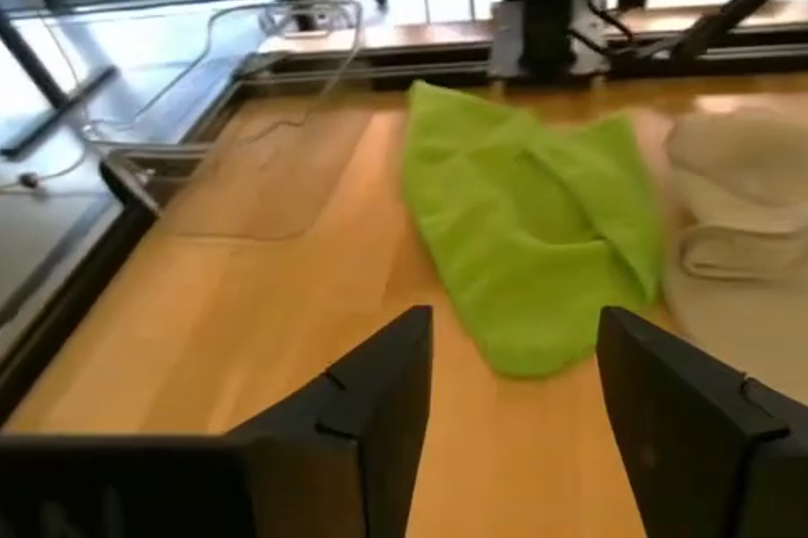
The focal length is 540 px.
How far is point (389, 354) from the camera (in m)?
0.082
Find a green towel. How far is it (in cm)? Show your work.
Location: (530, 200)
Edge pixels: (418, 225), (660, 247)
Apparent size = √((660 - 418)² + (247 - 225)²) = 243 px
Physical size ≈ 18.7 cm
Distance from the camera = focal length × physical size / apparent size = 540 × 18.7 / 243 = 41.6 cm
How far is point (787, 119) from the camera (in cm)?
46.9
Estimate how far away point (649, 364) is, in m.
0.081
